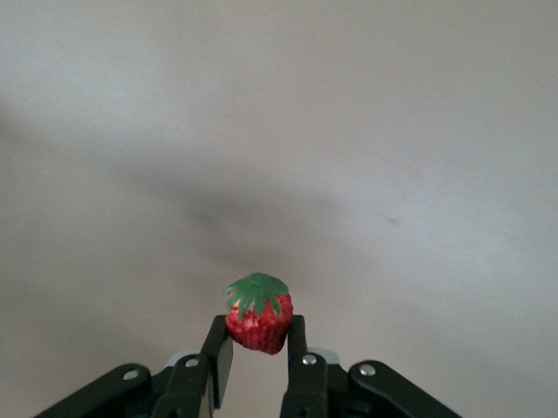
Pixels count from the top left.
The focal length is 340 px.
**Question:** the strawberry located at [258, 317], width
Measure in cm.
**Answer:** 2.8

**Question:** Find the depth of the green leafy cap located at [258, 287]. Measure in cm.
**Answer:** 14.7

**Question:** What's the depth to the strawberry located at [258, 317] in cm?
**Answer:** 13.7

